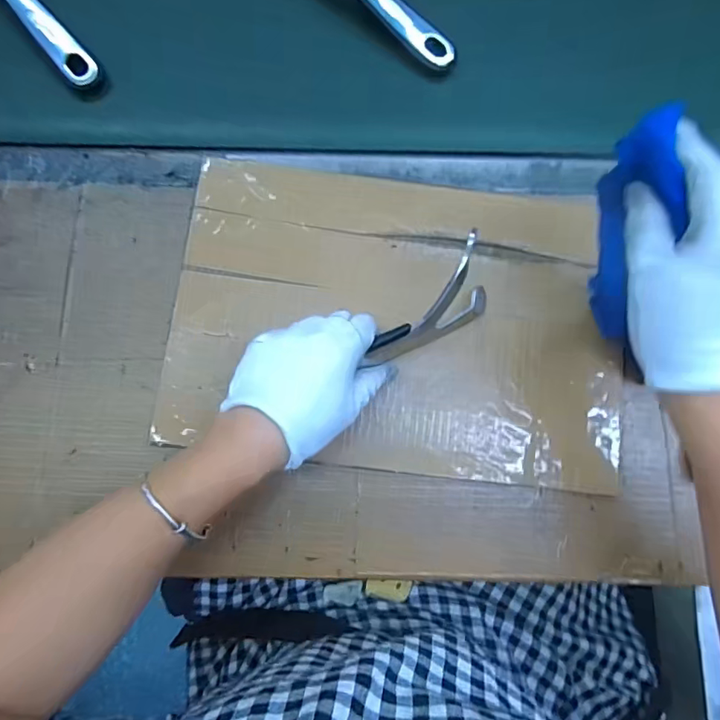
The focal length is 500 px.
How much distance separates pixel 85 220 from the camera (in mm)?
418

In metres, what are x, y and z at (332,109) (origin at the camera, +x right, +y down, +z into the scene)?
(-0.027, -0.246, 0.483)

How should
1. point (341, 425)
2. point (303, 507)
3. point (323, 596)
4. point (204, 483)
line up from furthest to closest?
1. point (323, 596)
2. point (303, 507)
3. point (341, 425)
4. point (204, 483)

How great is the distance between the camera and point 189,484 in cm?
30.7

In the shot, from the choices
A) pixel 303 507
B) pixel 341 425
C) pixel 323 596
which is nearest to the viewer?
pixel 341 425

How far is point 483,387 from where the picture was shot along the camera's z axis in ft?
1.336

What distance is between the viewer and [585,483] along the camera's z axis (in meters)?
0.393

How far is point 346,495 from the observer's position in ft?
1.280

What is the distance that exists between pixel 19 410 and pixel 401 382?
302 millimetres

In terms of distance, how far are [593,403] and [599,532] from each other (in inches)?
3.84

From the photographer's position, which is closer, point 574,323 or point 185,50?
point 574,323

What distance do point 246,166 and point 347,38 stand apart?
16.3cm

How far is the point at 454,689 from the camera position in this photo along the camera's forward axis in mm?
280

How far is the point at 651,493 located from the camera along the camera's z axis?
0.396 m

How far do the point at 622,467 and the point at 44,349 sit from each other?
47.1 centimetres

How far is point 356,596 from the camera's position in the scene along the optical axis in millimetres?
434

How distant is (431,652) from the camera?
0.299m

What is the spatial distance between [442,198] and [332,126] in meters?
0.148

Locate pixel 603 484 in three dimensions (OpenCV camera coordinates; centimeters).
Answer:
(18.8, 9.6, 39.3)

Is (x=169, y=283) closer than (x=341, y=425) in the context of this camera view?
No

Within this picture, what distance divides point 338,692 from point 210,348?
25.8cm

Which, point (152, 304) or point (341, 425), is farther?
point (152, 304)

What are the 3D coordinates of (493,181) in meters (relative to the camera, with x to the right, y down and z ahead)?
(0.116, -0.156, 0.434)
